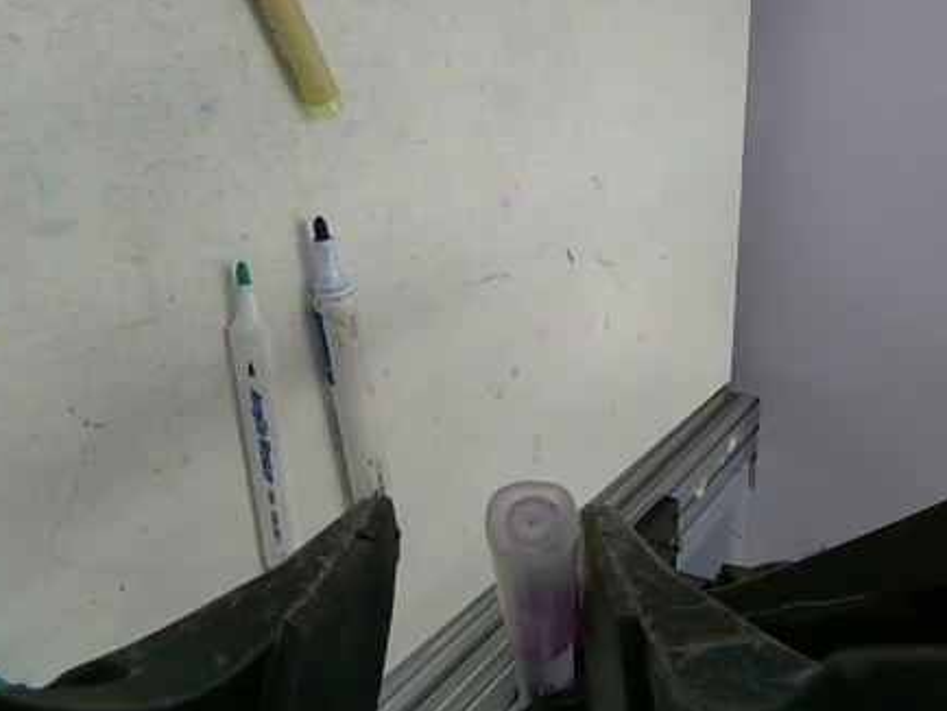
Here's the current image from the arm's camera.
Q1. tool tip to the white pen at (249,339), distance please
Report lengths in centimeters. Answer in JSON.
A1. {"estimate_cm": 14.9}

